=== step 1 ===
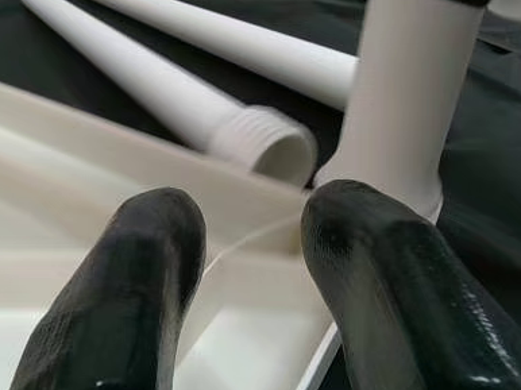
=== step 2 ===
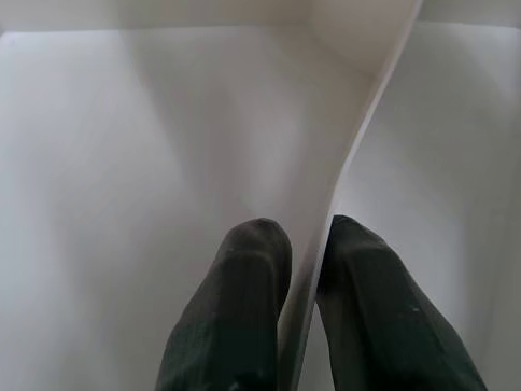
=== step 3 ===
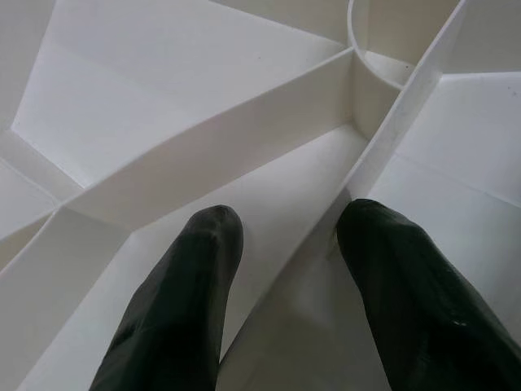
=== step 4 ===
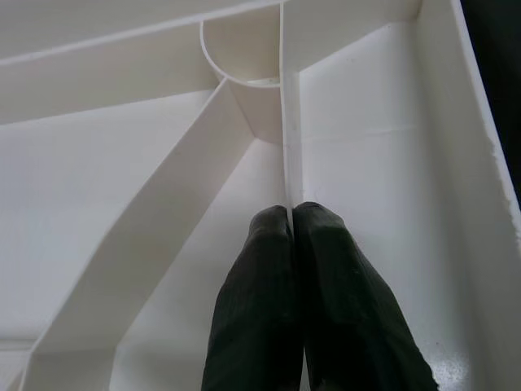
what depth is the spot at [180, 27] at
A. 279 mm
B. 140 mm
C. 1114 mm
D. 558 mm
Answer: B
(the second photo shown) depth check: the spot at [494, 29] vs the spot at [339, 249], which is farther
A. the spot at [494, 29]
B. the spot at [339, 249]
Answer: A
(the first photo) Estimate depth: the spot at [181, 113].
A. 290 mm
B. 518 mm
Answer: A
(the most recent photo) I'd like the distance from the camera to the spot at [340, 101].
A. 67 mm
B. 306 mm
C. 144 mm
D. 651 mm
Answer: C
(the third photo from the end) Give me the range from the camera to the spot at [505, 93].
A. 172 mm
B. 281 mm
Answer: A
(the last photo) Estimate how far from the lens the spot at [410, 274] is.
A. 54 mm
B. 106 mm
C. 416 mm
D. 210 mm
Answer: B
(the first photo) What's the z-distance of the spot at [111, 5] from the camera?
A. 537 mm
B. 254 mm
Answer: A
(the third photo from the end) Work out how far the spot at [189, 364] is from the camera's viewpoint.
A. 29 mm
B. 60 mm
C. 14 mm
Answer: B
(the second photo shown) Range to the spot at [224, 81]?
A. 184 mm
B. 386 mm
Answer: A
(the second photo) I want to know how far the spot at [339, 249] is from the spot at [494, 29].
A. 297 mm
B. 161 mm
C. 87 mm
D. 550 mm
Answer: B
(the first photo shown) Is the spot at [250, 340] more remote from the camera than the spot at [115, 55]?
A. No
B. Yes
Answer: A
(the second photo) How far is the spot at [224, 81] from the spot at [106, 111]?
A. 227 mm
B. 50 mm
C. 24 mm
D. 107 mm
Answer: B
